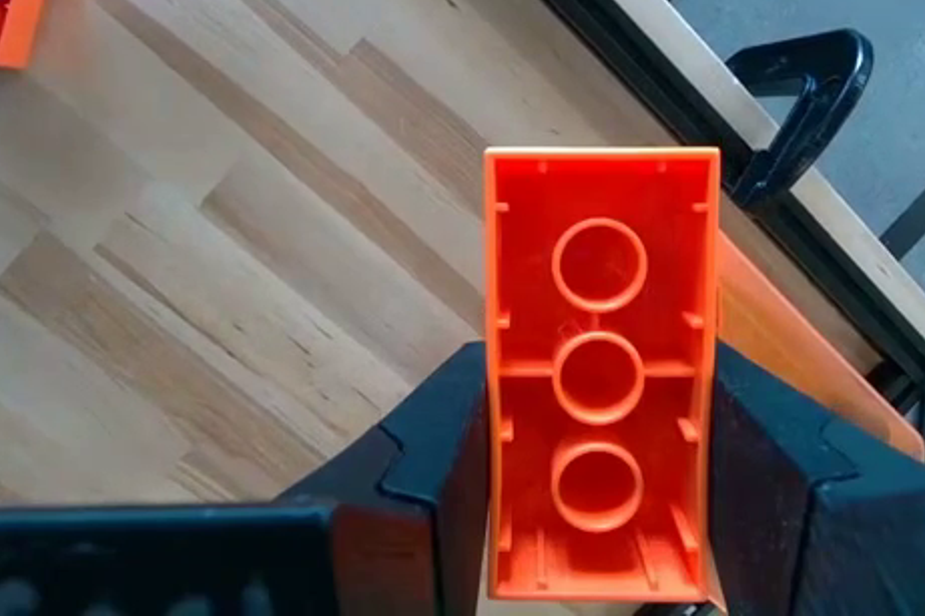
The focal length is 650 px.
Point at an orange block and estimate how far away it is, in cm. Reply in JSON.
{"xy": [3, 33], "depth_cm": 26.8}
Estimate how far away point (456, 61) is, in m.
0.314
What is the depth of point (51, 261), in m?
0.305
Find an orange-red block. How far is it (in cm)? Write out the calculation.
Location: (600, 213)
Endpoints: (488, 375), (711, 375)
Size in pixels = 711 − 488 = 223 px
Physical size ≈ 3.0 cm
Distance = focal length × physical size / size in pixels = 650 × 3.0 / 223 = 8.7 cm
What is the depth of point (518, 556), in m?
0.092
